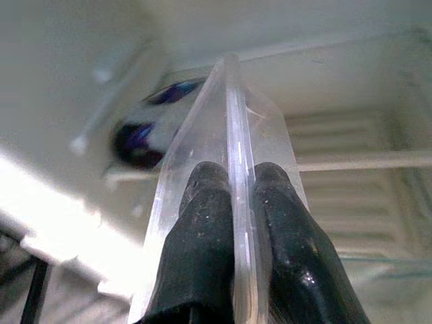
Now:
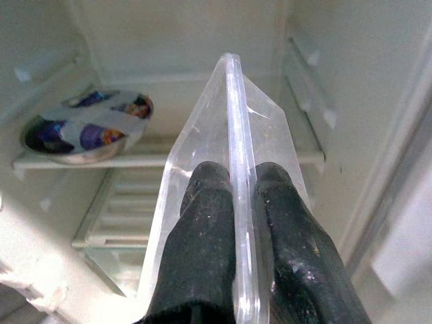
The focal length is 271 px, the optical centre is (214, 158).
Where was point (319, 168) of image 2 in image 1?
out of view
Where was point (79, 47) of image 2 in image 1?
[151, 28]
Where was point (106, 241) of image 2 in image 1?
hidden
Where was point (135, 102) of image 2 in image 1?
hidden
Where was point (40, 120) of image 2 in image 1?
[123, 123]
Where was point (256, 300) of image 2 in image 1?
moved
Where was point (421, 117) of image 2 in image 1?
out of view
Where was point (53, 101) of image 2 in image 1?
[132, 97]
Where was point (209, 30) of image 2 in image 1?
out of view
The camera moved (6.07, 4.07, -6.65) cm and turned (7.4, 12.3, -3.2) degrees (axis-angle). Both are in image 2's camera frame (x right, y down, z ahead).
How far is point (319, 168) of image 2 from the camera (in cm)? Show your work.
Match in image 1: out of view, so can't triangulate
Depth by eye: about 29.8 cm
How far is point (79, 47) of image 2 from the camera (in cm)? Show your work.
Match in image 1: (151, 28)
Lens distortion: small
Without the rotation = (151, 28) rotated by (-7.4, -12.3, 3.2) degrees = (98, 56)
Disparity in x = 98 - 79 = 19 px
Pixels from centre = 98 - 214 = -116 px
Depth = (focal length * move right - pixels from centre * move ahead) / disparity = (271 * 6.07 - (-116) * (-6.65)) / 19 = (1644.97 - 771.4) / 19 = 873.57 / 19 = 46.0 cm
